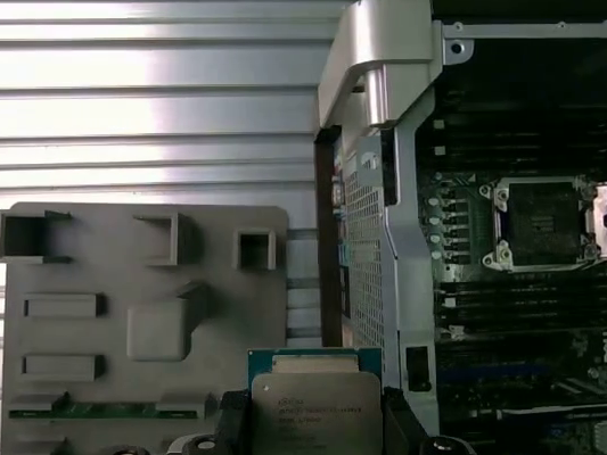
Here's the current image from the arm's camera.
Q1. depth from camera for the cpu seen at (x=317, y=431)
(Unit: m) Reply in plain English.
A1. Along the camera's viewing axis, the cpu seen at (x=317, y=431) is 0.146 m out.

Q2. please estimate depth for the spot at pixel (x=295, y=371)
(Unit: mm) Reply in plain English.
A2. Along the camera's viewing axis, the spot at pixel (x=295, y=371) is 149 mm out.

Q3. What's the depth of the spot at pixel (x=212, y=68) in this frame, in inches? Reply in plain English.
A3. Looking through the camera, the spot at pixel (x=212, y=68) is about 14.5 in away.

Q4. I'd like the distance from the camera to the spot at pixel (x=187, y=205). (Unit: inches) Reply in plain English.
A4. The range from the camera to the spot at pixel (x=187, y=205) is 14.1 in.

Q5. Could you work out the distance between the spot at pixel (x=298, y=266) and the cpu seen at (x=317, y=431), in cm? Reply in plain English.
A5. distance from the spot at pixel (x=298, y=266) to the cpu seen at (x=317, y=431) is roughly 22.5 cm

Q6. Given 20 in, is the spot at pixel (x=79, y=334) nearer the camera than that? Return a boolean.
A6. true

